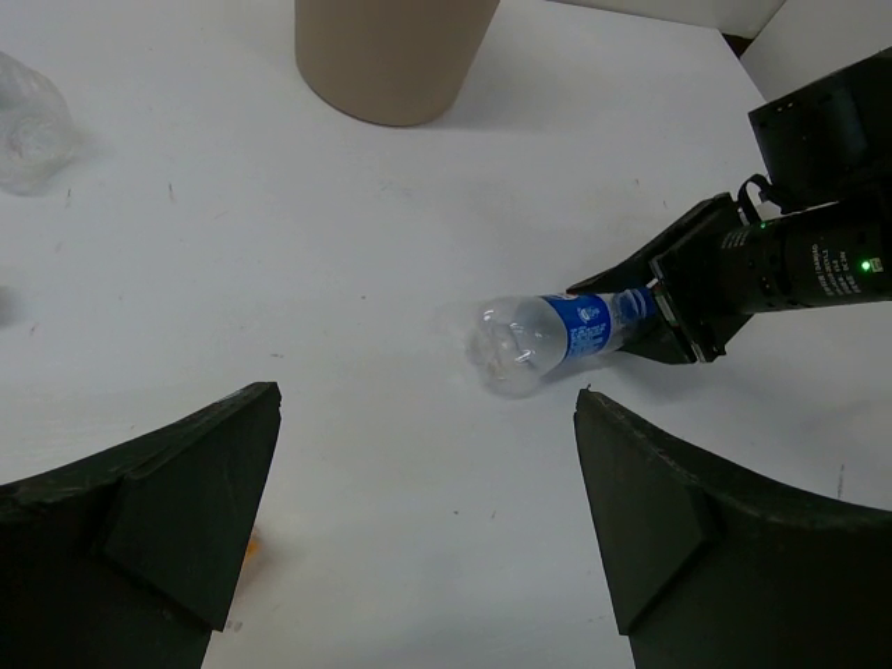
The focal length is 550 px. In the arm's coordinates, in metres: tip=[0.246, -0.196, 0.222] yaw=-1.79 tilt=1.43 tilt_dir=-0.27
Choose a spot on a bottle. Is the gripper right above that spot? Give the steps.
Bottle: at (524, 335)
Going straight down, the gripper lands at: (321, 539)
Error right in the image: about 0.115 m
Error up in the image: about 0.134 m
Image right, in the arm's axes = (cos(yaw), sin(yaw)) = (cos(-1.79), sin(-1.79)) = (-0.217, -0.976)
Image up, in the arm's axes = (-sin(yaw), cos(yaw)) = (0.976, -0.217)
Move = error right * image right + error up * image up = 0.115 * (-0.217, -0.976) + 0.134 * (0.976, -0.217) = (0.106, -0.141) m
New position = tip + move = (0.246, -0.196) + (0.106, -0.141) = (0.352, -0.337) m
Length of the move = sqrt(0.106^2 + (-0.141)^2) = 0.176 m
Lined up (within 0.02 m)? 0.176 >= 0.02, so no
